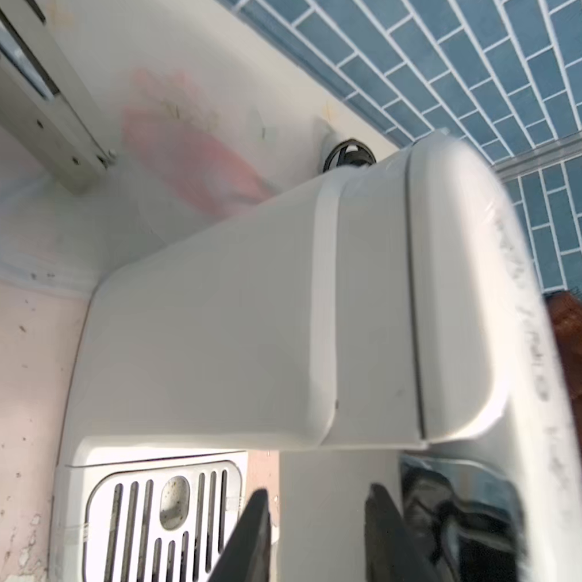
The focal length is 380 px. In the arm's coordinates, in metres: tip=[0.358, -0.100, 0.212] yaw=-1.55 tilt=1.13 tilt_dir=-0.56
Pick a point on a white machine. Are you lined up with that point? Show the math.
White machine: pixel (336, 332)
Where the gripper would land if lowered straight down: (55, 465)
Offset right in the picture ≈ 0.010 m
Offset up in the picture ≈ 0.039 m
Picture right, in the arm's axes = (cos(yaw), sin(yaw)) = (cos(-1.55), sin(-1.55)) = (0.021, -1.000)
Picture up, in the arm's axes = (-sin(yaw), cos(yaw)) = (1.000, 0.021)
Move = offset right × picture right + offset up × picture up = 0.010 × (0.021, -1.000) + 0.039 × (1.000, 0.021) = (0.039, -0.009) m
Target = tip + move = (0.358, -0.100) + (0.039, -0.009) = (0.397, -0.109) m
Distance to move = √(0.039² + (-0.009)²) = 0.040 m
Lined up (within 0.02 m)? 0.040 ≥ 0.02, so no
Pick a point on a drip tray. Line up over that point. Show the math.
Drip tray: pixel (164, 514)
Where the gripper would land if lowered straight down: (55, 465)
Offset right in the picture ≈ 0.065 m
Offset up in the picture ≈ -0.028 m
Picture right, in the arm's axes = (cos(yaw), sin(yaw)) = (cos(-1.55), sin(-1.55)) = (0.021, -1.000)
Picture up, in the arm's axes = (-sin(yaw), cos(yaw)) = (1.000, 0.021)
Move = offset right × picture right + offset up × picture up = 0.065 × (0.021, -1.000) + (-0.028) × (1.000, 0.021) = (-0.027, -0.066) m
Target = tip + move = (0.358, -0.100) + (-0.027, -0.066) = (0.331, -0.166) m
Distance to move = √((-0.027)² + (-0.066)²) = 0.071 m
Lined up before moving (within 0.02 m)? 0.071 ≥ 0.02, so no
